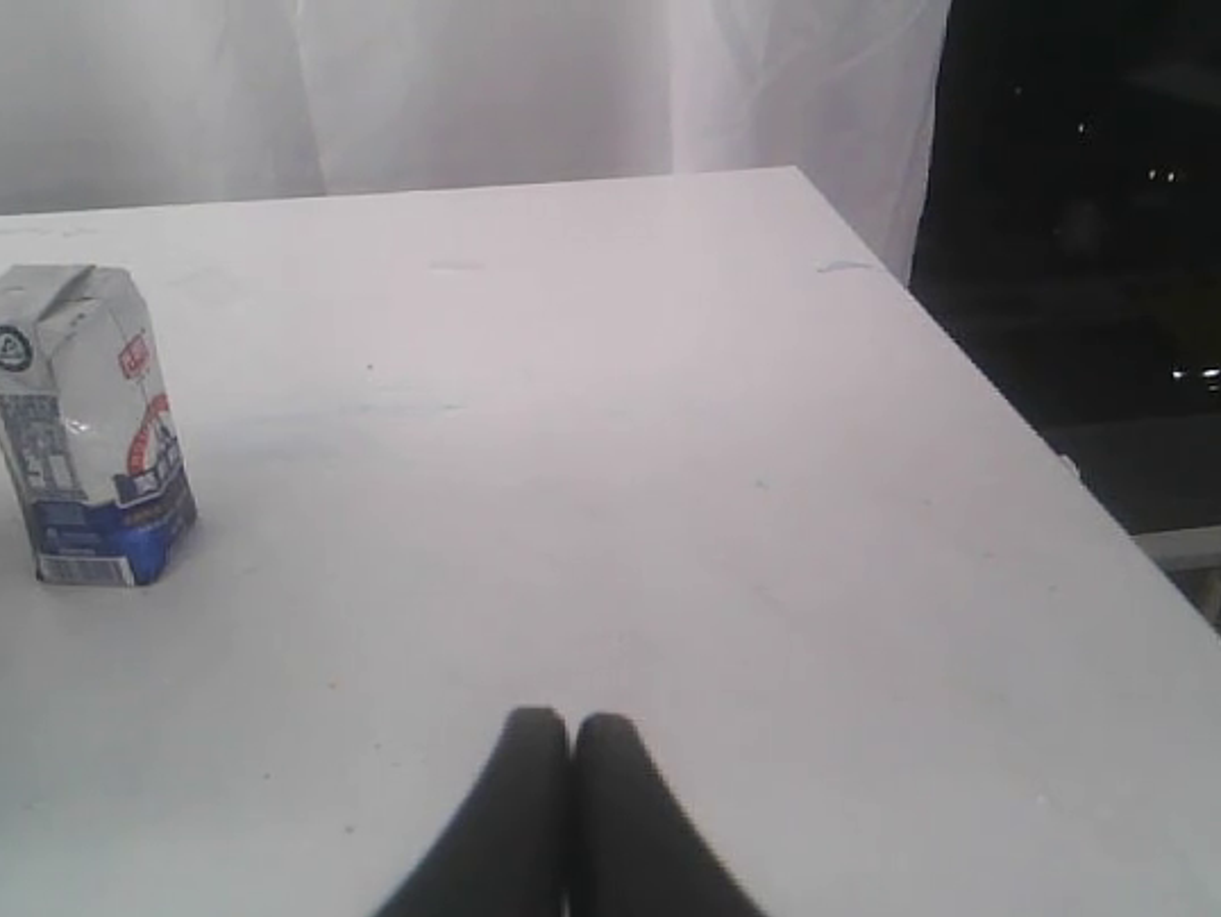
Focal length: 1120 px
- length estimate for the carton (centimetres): 11
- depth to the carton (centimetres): 36
